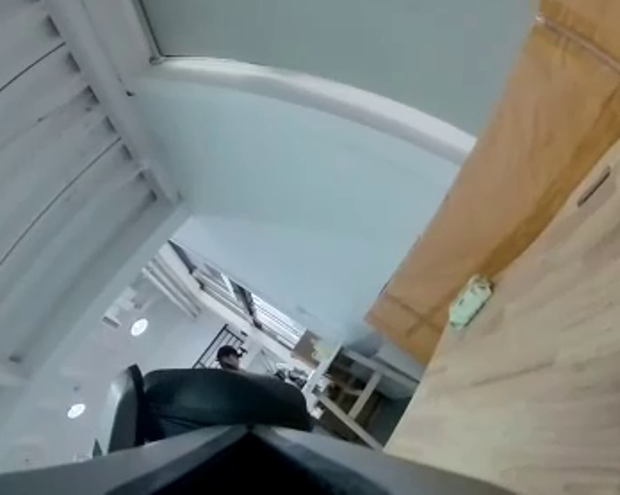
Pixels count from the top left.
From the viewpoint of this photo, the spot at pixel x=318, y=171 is 112.5 cm away.
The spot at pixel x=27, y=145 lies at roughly 96.7 cm from the camera.
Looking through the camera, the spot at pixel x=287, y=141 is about 108.0 cm away.
